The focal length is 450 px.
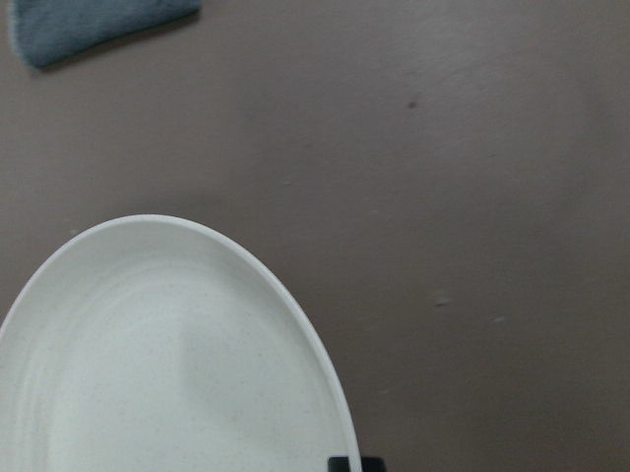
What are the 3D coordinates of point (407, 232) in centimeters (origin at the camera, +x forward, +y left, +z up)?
(20.6, -4.1, 0.1)

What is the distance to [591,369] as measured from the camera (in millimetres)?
180

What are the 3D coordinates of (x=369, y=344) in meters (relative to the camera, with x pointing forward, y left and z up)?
(0.203, -0.024, -0.049)

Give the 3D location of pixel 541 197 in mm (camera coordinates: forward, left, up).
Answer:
(193, -96, 16)

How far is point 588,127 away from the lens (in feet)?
0.631

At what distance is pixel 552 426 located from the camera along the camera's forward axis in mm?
180

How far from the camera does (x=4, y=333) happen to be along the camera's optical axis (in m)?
0.218

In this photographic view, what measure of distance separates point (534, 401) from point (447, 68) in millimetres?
150

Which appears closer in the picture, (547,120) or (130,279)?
(547,120)

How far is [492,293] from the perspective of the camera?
0.633ft

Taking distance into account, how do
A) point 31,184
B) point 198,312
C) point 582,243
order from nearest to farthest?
point 582,243, point 198,312, point 31,184

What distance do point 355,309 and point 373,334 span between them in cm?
1.4

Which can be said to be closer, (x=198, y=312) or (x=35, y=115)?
(x=198, y=312)

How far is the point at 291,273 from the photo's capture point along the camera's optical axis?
0.712 feet

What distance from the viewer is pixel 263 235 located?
0.224m

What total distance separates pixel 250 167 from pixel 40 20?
16.6 centimetres

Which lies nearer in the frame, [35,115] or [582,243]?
[582,243]

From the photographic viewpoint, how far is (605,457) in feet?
0.571

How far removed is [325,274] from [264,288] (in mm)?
29

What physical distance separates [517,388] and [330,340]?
8.0 centimetres

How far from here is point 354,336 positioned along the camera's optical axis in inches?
8.07

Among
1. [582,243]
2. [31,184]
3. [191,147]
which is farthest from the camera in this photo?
[31,184]

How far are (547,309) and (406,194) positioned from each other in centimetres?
7.6
